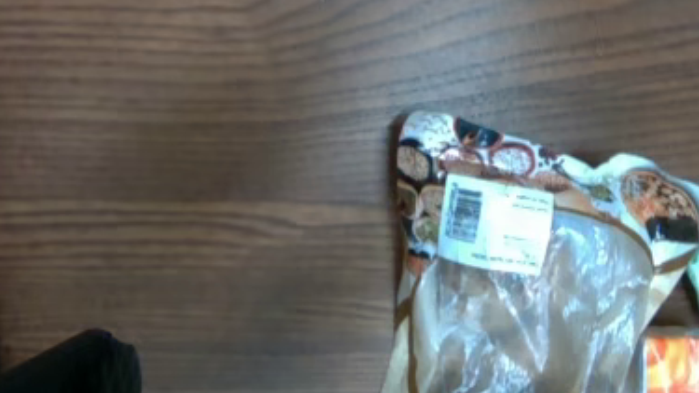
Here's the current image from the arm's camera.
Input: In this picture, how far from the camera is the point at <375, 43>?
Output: 0.304 meters
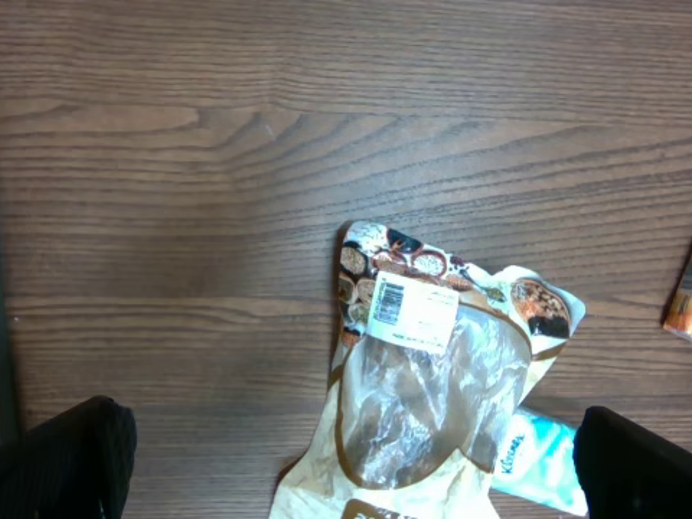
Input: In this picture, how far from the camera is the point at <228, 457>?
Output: 0.311 meters
